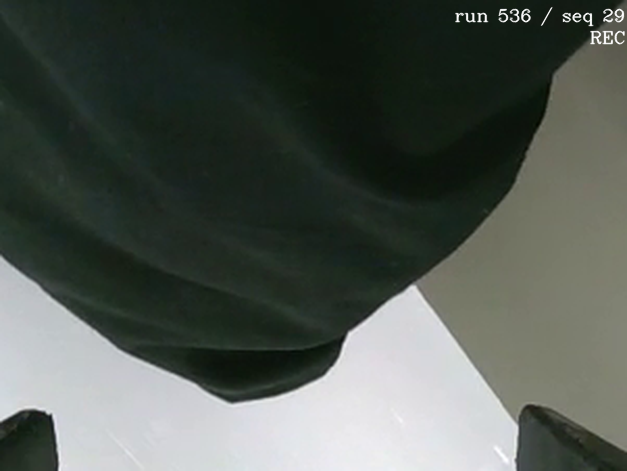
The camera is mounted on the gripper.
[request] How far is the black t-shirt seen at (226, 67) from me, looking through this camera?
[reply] 105 mm
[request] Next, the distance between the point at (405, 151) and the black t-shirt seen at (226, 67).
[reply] 27 mm
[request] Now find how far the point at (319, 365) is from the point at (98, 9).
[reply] 146 mm
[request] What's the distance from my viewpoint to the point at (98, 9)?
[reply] 107 mm
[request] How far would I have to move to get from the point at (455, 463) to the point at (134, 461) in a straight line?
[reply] 153 mm
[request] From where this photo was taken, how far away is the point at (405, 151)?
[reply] 115 mm
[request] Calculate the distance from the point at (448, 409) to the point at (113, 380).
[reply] 159 mm
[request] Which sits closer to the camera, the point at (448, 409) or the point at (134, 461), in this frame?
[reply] The point at (134, 461)
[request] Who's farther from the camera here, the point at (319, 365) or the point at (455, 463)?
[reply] The point at (455, 463)
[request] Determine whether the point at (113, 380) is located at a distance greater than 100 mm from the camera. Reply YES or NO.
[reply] YES
